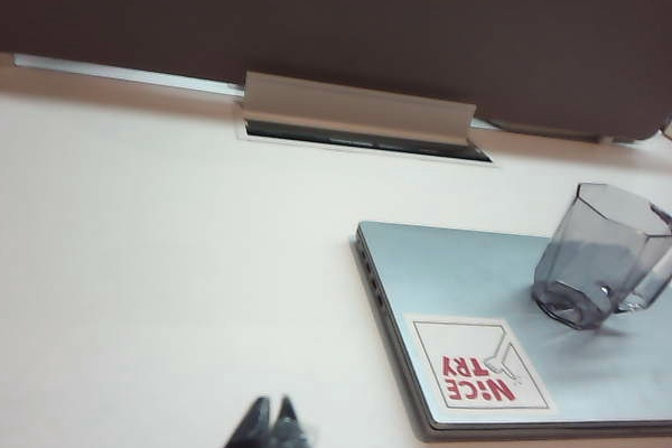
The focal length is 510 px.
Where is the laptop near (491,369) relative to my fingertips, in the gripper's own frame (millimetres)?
right 129 mm / down 198 mm / forward 205 mm
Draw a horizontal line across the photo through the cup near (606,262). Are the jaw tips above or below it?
below
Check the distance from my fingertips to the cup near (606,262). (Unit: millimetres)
383 mm
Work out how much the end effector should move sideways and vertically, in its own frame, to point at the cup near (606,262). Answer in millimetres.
right 229 mm / down 149 mm
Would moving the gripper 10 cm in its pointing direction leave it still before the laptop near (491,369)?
yes
